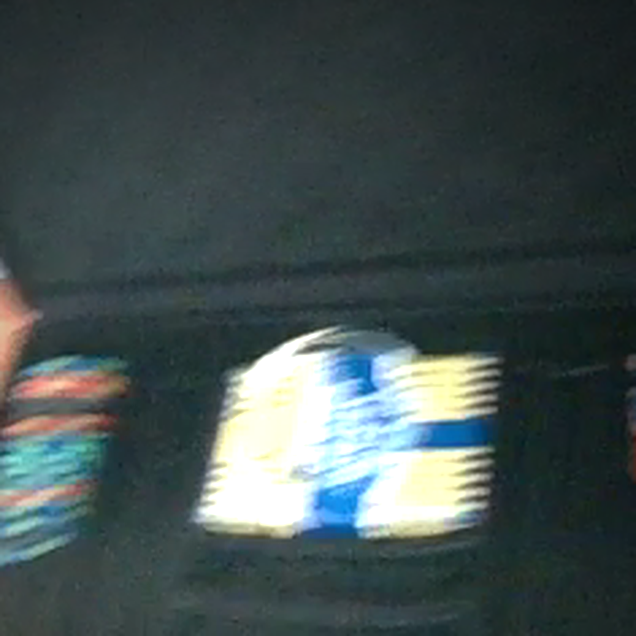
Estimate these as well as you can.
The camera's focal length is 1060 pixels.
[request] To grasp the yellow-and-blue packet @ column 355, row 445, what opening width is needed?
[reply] 9.8 centimetres.
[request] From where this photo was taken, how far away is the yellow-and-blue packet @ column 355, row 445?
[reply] 36.0 centimetres.
